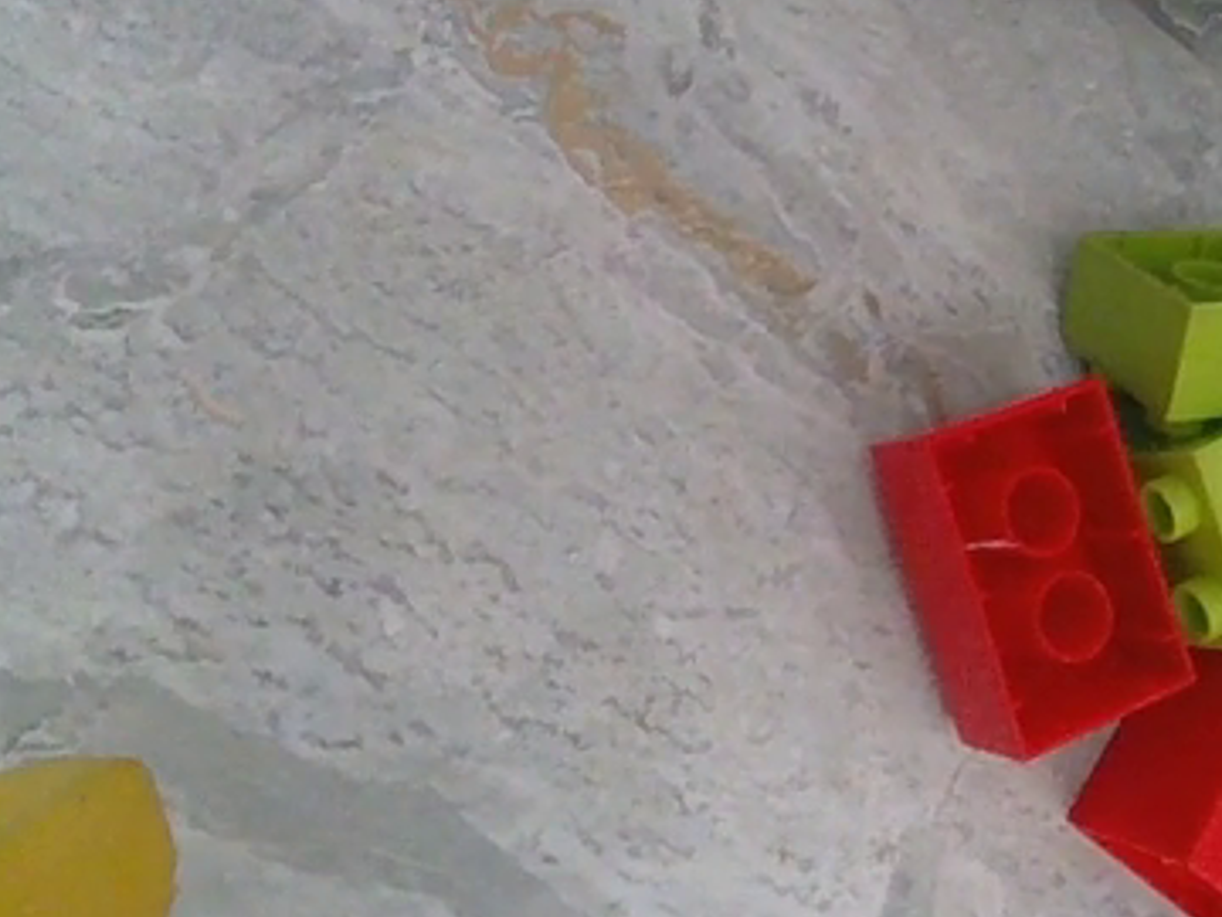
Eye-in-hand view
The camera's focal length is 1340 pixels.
Does the red lego at (1016, 517) measure over 0.06 m across? (Y/N)
N.
Can you tell me if the lime green lego at (1206, 324) is right or left of the red lego at (1016, 517) in this shot?
Right.
For reaching the lime green lego at (1206, 324), does the red lego at (1016, 517) go up or down in the picture?
Up.
